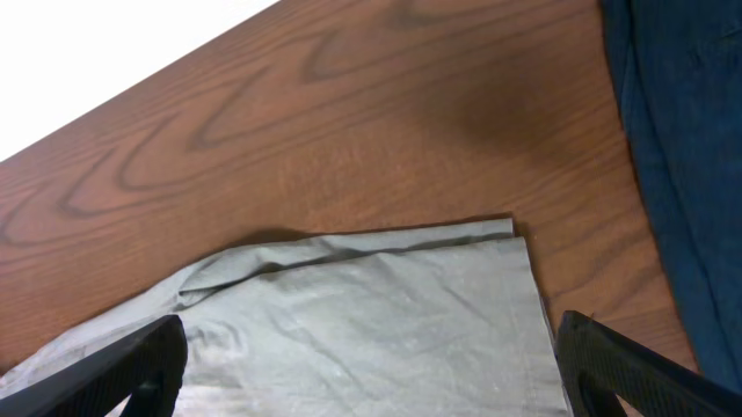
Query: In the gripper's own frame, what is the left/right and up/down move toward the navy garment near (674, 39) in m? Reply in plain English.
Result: The sideways and vertical offset from the gripper's axis to the navy garment is 0.191 meters right and 0.070 meters up.
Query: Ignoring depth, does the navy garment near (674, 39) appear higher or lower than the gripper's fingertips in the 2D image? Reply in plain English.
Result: The navy garment near (674, 39) is higher in the 2D image.
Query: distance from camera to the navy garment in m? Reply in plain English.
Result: The distance from the camera to the navy garment is 0.233 meters.
